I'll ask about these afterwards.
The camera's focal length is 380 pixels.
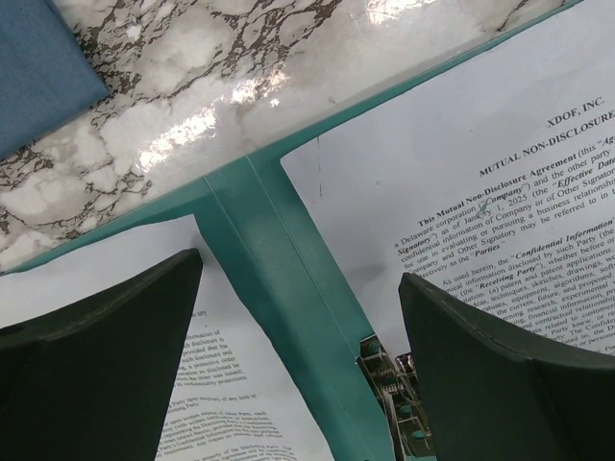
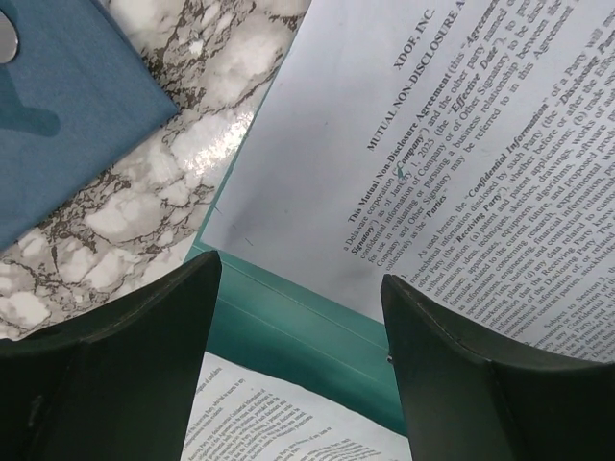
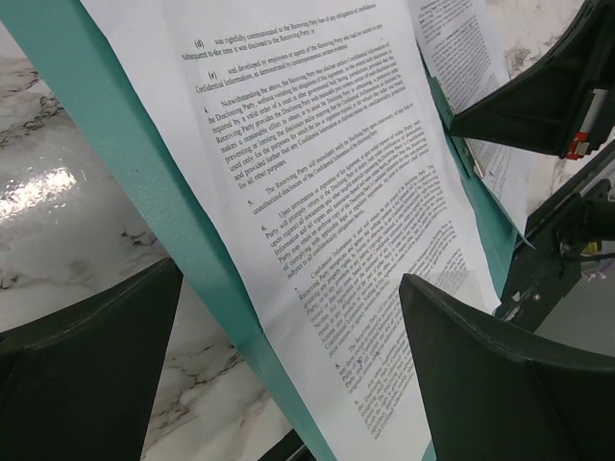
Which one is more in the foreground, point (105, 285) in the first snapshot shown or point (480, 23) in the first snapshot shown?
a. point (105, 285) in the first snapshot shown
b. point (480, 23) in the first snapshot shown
b
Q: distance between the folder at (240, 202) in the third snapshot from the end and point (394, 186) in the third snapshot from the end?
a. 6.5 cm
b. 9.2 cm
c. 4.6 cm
a
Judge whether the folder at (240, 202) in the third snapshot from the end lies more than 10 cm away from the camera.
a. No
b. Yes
b
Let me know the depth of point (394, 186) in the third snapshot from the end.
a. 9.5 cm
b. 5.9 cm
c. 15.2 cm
c
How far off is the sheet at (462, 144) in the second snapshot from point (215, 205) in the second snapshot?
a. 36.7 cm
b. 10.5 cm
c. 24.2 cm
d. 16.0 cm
b
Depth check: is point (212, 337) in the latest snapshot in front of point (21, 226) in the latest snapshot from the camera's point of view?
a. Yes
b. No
b
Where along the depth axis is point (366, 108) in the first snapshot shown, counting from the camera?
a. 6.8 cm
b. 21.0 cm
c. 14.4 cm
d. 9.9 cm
c
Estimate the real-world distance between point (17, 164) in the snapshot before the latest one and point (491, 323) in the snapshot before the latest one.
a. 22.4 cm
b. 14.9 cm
a
